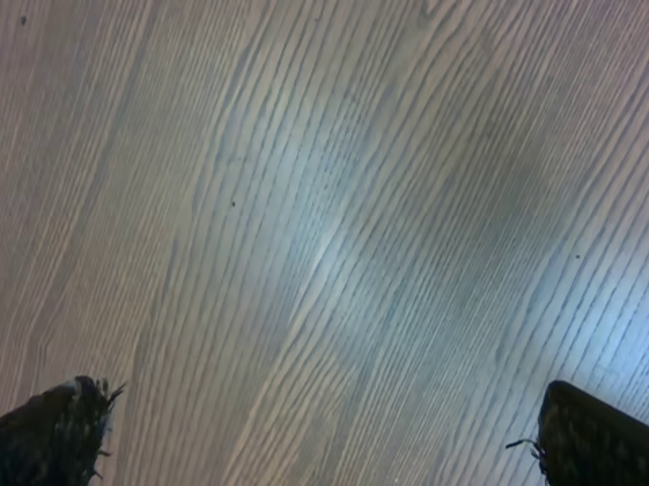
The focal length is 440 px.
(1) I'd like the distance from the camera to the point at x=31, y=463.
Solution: 0.072 m
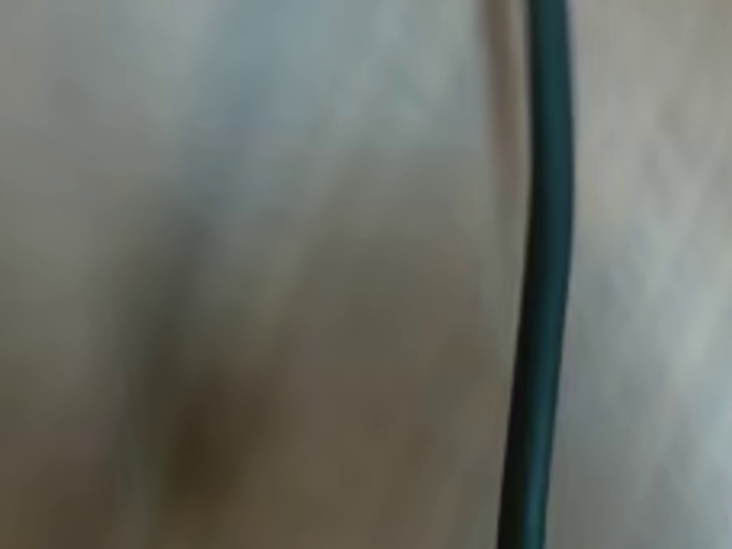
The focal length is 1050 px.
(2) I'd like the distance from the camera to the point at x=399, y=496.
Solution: 0.140 m
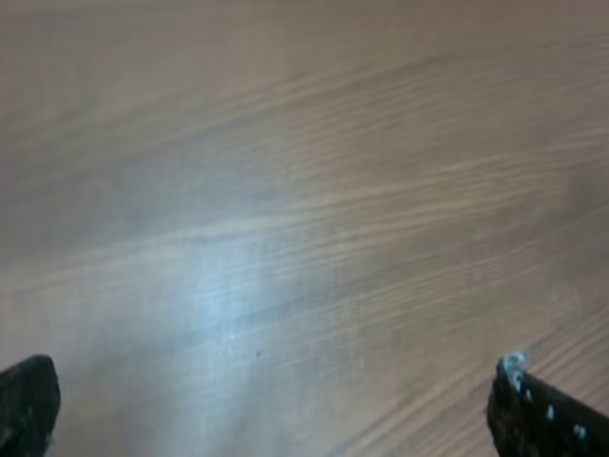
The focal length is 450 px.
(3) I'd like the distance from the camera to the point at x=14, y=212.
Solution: 0.291 m
